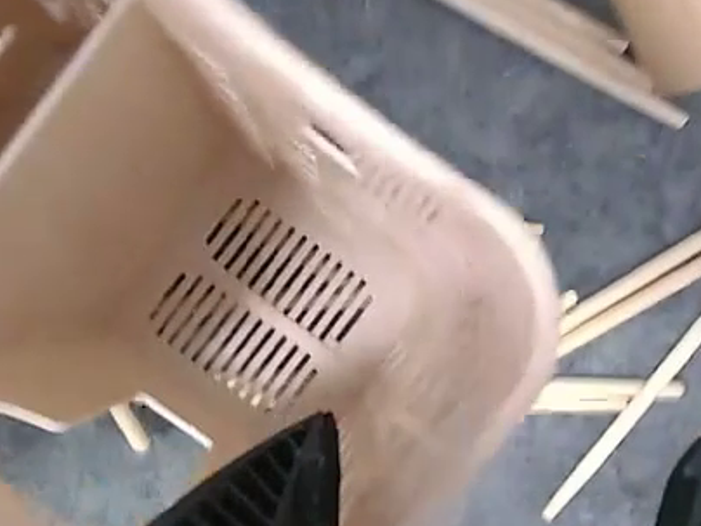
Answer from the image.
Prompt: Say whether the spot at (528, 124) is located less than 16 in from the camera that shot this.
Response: Yes.

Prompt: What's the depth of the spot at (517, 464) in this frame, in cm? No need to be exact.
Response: 26 cm.

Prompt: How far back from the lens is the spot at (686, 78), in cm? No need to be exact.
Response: 21 cm.

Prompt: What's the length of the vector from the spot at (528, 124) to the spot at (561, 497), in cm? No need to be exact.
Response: 13 cm.

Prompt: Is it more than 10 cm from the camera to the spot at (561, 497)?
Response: Yes.

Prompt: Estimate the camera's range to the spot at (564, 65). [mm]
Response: 252 mm.

